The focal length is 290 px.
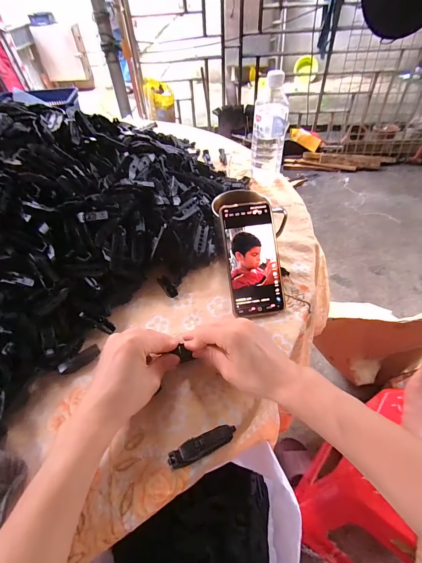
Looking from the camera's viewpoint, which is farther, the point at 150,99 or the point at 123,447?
the point at 150,99

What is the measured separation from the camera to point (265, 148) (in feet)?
2.057

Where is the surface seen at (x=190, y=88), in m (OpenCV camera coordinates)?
(-0.149, -1.409, 2.141)

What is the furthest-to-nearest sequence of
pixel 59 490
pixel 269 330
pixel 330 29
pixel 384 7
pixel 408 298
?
pixel 330 29, pixel 384 7, pixel 408 298, pixel 269 330, pixel 59 490

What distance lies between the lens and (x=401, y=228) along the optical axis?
1.697m

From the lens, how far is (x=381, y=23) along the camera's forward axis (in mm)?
1614

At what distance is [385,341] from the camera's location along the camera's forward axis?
869mm

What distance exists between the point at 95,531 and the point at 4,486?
0.101 m

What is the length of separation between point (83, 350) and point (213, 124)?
2284mm

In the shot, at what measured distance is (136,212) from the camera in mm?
466

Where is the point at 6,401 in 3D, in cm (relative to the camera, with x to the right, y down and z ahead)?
(-23.6, 13.8, 33.8)

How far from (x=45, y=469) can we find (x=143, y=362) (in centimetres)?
12.2

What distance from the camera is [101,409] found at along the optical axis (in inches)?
11.12

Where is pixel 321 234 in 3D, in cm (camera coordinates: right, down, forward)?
(69.9, -30.0, 185.4)

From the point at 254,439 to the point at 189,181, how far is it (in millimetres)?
446

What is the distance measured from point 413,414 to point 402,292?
3.499ft

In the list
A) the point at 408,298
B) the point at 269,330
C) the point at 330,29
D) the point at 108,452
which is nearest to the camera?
the point at 108,452

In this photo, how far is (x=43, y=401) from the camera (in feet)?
1.162

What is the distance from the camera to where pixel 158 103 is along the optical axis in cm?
200.4

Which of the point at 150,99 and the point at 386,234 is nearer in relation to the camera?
the point at 386,234

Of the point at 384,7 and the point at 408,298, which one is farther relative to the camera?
the point at 384,7

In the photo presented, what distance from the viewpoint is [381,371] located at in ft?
3.617

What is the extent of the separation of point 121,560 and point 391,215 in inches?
76.98
